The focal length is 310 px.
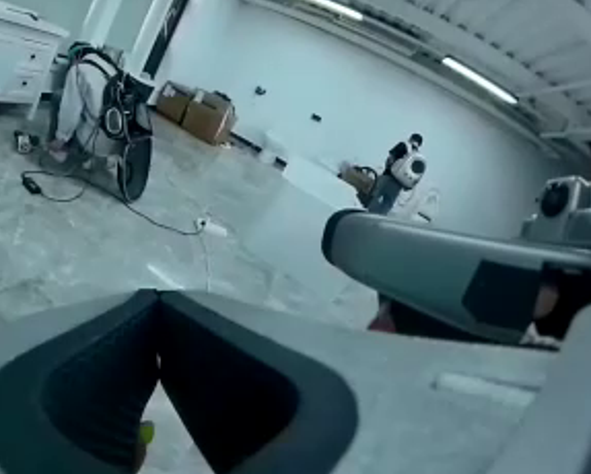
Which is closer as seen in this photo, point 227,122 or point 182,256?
point 182,256

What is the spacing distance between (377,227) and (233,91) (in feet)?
19.36

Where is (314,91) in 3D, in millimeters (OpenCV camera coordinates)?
(450, -2439, 5251)

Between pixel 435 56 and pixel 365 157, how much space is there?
200.1 centimetres

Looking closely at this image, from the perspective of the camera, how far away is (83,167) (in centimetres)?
168.9

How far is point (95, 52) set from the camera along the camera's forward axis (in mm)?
1367

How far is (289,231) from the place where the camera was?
216.6 cm

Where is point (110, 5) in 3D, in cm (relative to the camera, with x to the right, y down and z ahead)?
(-170.5, -230.8, 214.8)

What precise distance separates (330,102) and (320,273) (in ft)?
13.01

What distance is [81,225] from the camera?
51.54 inches

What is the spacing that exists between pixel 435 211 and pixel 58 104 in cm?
578.3

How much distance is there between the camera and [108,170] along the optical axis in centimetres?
189.0

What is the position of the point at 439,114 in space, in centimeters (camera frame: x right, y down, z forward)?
(254.0, -185.7, 528.1)

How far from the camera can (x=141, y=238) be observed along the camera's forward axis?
157.5 cm

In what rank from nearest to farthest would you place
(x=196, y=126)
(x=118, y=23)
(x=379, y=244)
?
(x=379, y=244)
(x=118, y=23)
(x=196, y=126)

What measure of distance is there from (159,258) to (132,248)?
0.15 m

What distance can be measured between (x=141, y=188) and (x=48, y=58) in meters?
1.26

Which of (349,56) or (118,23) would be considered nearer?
(118,23)

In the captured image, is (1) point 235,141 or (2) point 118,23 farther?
(1) point 235,141

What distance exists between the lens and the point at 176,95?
4.01 metres

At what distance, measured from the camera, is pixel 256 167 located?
4.47 metres

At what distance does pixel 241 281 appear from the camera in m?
1.88

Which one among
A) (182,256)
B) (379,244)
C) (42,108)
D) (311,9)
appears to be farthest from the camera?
(311,9)
